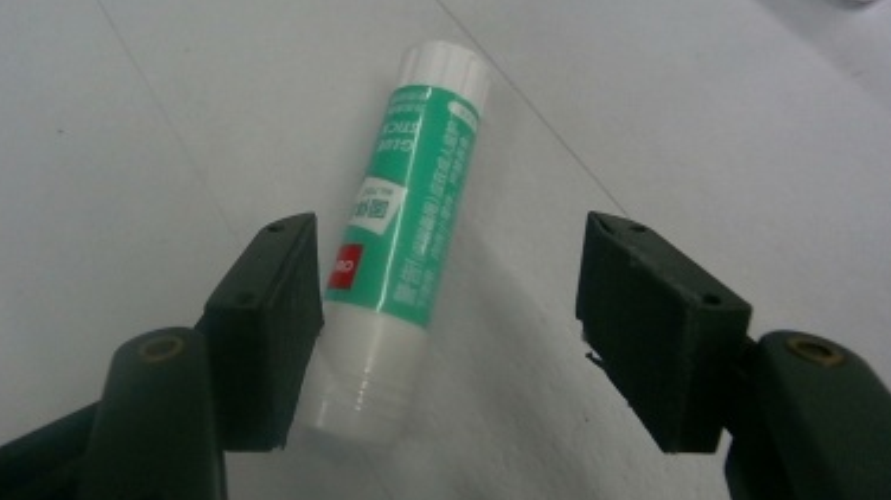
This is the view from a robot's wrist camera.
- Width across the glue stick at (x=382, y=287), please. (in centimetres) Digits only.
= 2.3
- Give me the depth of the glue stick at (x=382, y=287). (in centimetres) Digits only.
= 11.0
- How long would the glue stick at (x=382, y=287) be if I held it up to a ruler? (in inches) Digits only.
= 3.7
